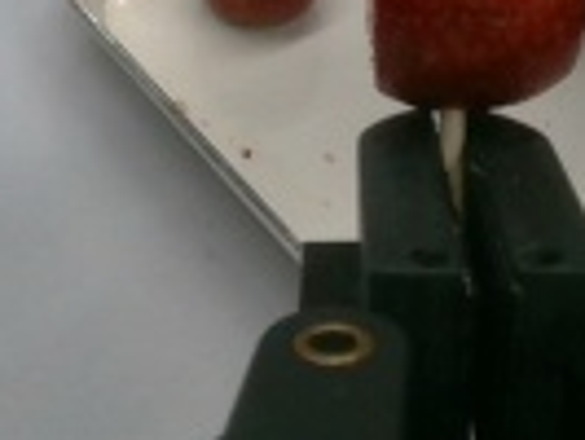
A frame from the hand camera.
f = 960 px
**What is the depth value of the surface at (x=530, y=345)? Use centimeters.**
7.4 centimetres

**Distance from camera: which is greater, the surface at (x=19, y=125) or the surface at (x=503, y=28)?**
the surface at (x=19, y=125)

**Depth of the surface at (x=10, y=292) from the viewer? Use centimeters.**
17.6 centimetres

